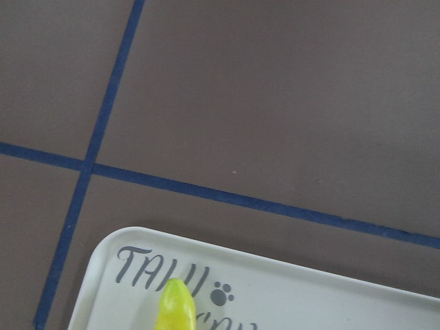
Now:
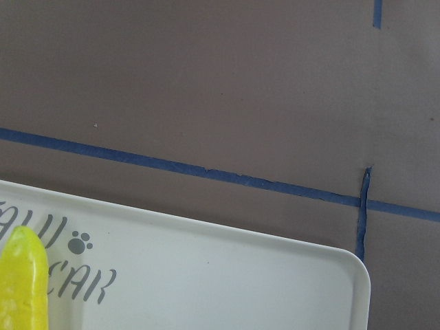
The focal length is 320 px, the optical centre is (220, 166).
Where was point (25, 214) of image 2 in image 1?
[170, 263]
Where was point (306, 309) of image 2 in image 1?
out of view
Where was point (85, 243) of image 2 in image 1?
[227, 294]
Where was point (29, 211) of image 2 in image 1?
[174, 260]
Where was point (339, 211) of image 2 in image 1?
out of view
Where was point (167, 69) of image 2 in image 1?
[300, 114]
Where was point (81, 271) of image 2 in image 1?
[223, 323]
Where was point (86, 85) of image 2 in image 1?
[223, 131]
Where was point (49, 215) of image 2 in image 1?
[193, 264]
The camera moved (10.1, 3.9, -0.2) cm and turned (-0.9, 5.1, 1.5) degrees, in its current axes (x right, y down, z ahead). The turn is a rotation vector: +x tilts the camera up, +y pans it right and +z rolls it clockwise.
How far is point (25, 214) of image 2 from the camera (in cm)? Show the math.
In image 1: (170, 263)
Lens distortion: small
Without the rotation = (170, 263) rotated by (0.9, -5.1, -1.5) degrees = (143, 261)
Disparity in x = 143 - 25 = 118 px
Pixels from centre = 143 - 220 = -77 px
Depth = (focal length × move right - pixels from centre × move ahead) / disparity = (320 × 10.1 - (-77) × (-0.2)) / 118 = (3232 - 15.4) / 118 = 3216.6 / 118 = 27.3 cm
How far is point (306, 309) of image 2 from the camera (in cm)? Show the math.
In image 1: out of view, so can't triangulate
Depth by eye ≈ 29.9 cm
